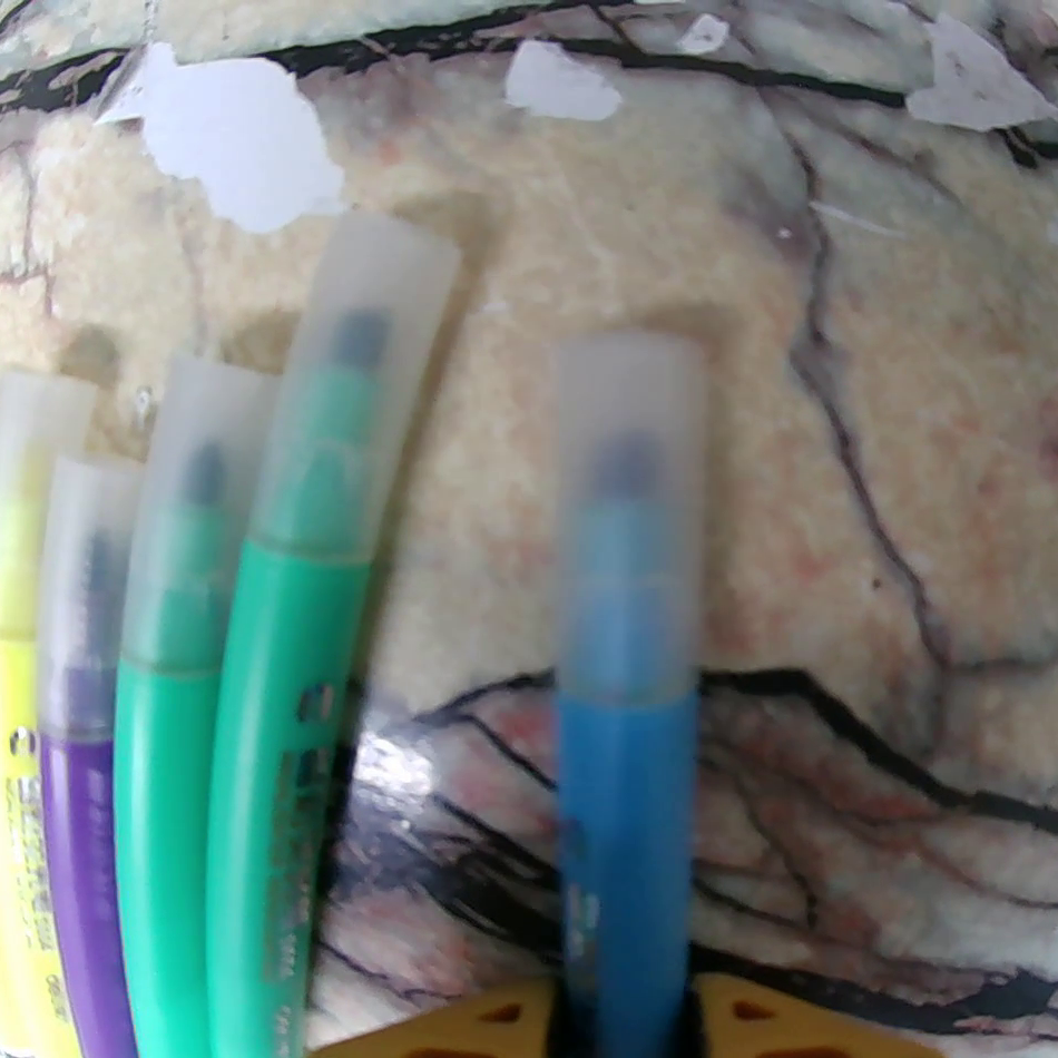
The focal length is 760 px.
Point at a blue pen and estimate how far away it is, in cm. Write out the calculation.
Pixel: (629, 390)
Edges: (559, 735), (695, 736)
Span in the image = √((695 − 559)² + (736 − 735)²) = 136 px
Actual span ≈ 1.4 cm
Distance from the camera = focal length × actual span ÷ span in the image = 760 × 1.4 ÷ 136 = 7.8 cm
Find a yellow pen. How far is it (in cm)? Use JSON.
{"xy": [40, 413], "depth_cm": 7.4}
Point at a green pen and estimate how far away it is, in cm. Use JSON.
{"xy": [372, 319], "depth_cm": 7.2}
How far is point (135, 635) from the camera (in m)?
0.07
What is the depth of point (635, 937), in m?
0.08
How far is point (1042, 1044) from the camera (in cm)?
9.6
